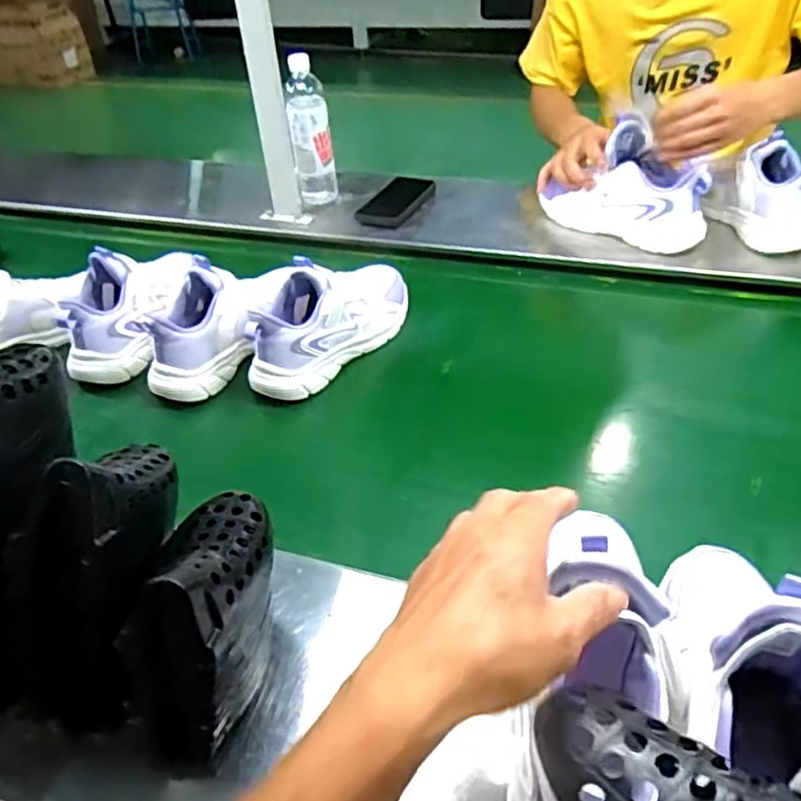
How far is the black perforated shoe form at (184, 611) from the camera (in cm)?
44.7
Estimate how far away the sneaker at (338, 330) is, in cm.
81.5
